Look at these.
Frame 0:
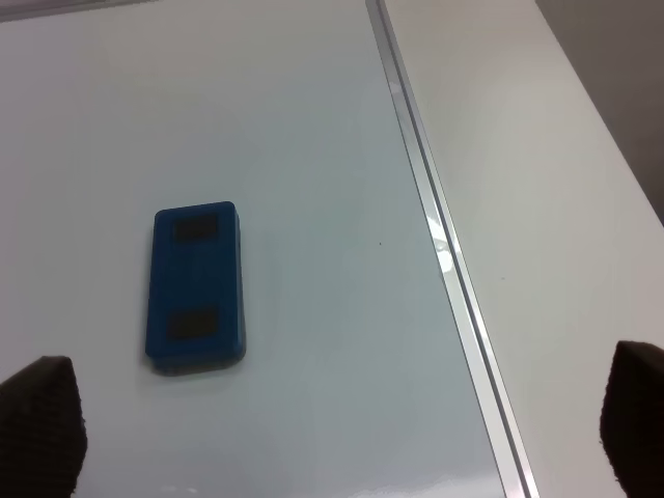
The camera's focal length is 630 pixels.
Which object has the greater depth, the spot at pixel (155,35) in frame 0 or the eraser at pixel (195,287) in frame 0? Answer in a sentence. Depth comparison of the spot at pixel (155,35) in frame 0 and the eraser at pixel (195,287) in frame 0: the farther is the spot at pixel (155,35) in frame 0.
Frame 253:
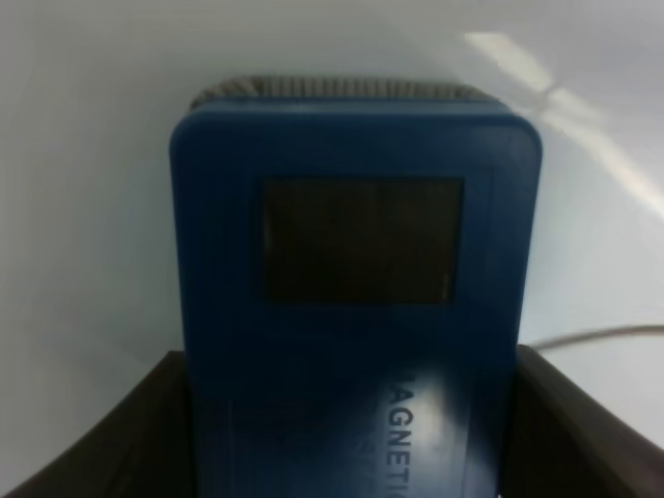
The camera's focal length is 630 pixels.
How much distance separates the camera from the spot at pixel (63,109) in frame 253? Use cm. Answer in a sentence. Seen from the camera, the spot at pixel (63,109) in frame 253 lies at a depth of 12.6 centimeters.
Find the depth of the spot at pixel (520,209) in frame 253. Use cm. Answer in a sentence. The distance from the camera to the spot at pixel (520,209) in frame 253 is 9.9 centimeters.
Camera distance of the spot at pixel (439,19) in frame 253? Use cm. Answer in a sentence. From where the picture was taken, the spot at pixel (439,19) in frame 253 is about 12.3 centimeters away.
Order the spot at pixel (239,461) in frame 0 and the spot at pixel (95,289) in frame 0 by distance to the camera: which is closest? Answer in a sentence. Between the spot at pixel (95,289) in frame 0 and the spot at pixel (239,461) in frame 0, the nearer to the camera turns out to be the spot at pixel (239,461) in frame 0.
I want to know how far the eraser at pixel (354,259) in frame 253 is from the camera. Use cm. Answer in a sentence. The z-distance from the camera to the eraser at pixel (354,259) in frame 253 is 10.0 centimeters.
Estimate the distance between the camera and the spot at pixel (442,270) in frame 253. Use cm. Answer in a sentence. Judging by eye, the spot at pixel (442,270) in frame 253 is 10.1 centimeters from the camera.
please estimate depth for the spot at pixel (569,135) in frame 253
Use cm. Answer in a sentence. The depth of the spot at pixel (569,135) in frame 253 is 13.3 centimeters.
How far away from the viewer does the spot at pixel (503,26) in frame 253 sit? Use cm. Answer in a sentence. The scene depth at the spot at pixel (503,26) in frame 253 is 12.4 centimeters.
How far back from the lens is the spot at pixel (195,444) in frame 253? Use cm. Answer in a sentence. The distance between the lens and the spot at pixel (195,444) in frame 253 is 10.9 centimeters.
